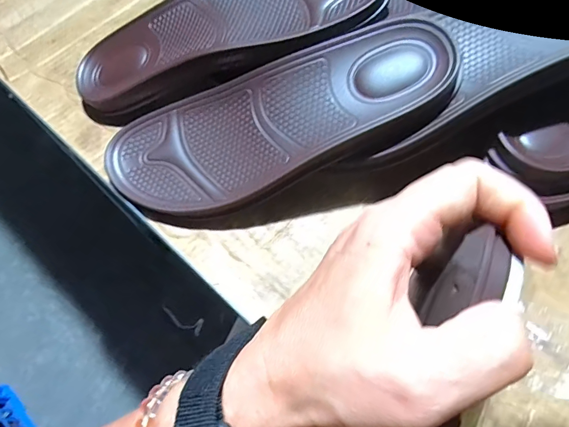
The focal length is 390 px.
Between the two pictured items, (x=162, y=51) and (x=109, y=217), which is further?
(x=109, y=217)

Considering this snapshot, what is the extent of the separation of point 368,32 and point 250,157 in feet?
0.421

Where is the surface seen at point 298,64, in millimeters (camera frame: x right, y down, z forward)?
(11, -114, 301)

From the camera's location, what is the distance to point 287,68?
303mm

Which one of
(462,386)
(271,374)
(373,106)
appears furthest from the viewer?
(373,106)

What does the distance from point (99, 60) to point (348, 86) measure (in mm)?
236

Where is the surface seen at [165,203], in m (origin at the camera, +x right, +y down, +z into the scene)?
(-0.095, -0.008, 0.313)

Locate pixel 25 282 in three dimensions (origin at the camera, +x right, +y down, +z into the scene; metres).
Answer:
(-0.755, 0.202, 1.145)

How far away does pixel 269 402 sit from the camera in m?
0.142

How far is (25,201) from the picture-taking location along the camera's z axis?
1.210 meters

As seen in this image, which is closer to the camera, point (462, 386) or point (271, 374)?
point (462, 386)

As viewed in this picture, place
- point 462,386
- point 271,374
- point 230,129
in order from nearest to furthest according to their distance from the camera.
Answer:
point 462,386 → point 271,374 → point 230,129

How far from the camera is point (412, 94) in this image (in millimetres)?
276

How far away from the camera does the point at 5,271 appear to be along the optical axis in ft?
3.832

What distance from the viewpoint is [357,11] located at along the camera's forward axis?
0.973 feet

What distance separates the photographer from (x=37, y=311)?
1.117 meters

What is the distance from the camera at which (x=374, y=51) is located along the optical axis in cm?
29.1

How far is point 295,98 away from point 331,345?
21.5 cm

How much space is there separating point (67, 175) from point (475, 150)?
1228 millimetres

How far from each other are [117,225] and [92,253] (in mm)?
106

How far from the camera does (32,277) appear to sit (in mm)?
1151

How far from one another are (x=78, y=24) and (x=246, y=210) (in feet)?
0.980
